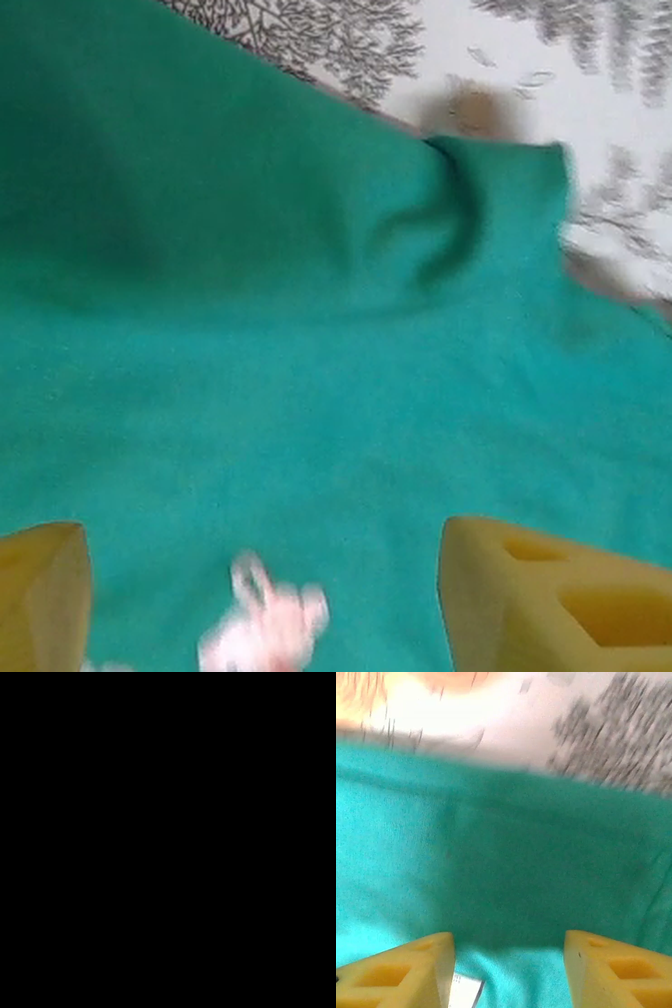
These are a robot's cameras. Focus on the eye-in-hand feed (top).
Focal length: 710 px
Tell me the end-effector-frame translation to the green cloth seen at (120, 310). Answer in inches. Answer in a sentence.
To touch the green cloth seen at (120, 310), the robot must shift its gripper 1.2 in to the left, 0.1 in up and 2.6 in forward.

